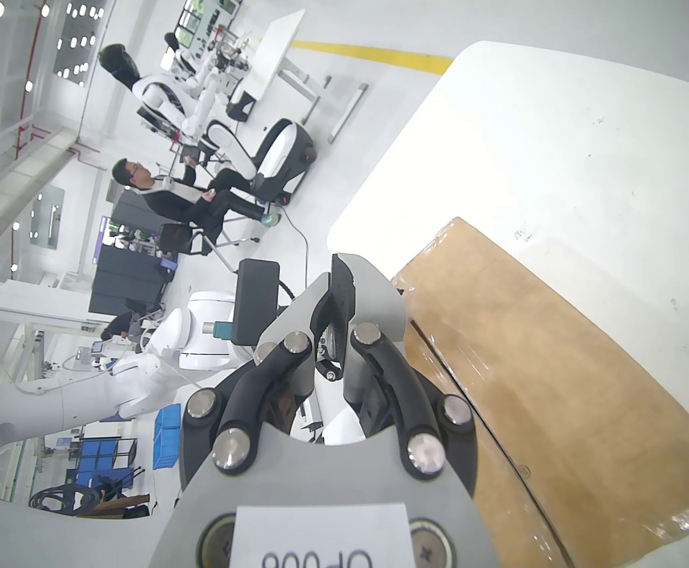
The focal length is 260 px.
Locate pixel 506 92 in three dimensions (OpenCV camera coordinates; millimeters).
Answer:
(316, -335, 437)

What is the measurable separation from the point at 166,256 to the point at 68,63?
13.905 ft

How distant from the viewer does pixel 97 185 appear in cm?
531.9

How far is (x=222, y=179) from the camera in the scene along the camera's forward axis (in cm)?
211.3

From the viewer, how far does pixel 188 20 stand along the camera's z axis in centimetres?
442.4

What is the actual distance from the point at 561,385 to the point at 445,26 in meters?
2.02

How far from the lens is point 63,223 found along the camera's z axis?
493.2 cm

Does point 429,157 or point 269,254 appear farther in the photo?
point 269,254

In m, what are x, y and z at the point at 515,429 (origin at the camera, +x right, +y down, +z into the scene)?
(0.150, 0.127, 0.201)

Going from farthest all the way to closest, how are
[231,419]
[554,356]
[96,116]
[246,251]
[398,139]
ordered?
[96,116] > [246,251] > [398,139] > [554,356] > [231,419]

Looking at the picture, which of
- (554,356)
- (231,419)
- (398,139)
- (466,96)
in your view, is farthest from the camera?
(398,139)

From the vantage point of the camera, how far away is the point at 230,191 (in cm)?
206.7

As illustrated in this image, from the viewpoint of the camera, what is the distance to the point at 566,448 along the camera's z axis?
175mm

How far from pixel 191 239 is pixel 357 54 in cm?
206.0

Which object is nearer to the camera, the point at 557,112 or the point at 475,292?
the point at 475,292

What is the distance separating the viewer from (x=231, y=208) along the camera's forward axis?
6.905ft

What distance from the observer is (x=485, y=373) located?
230 mm

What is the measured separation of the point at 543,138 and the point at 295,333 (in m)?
0.51

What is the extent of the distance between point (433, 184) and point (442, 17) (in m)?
1.72

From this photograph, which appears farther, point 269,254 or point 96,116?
point 96,116

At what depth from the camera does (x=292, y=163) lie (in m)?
1.96

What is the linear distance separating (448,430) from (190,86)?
2.19m

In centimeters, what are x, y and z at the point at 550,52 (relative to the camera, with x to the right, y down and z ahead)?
(37.2, -38.2, 38.7)
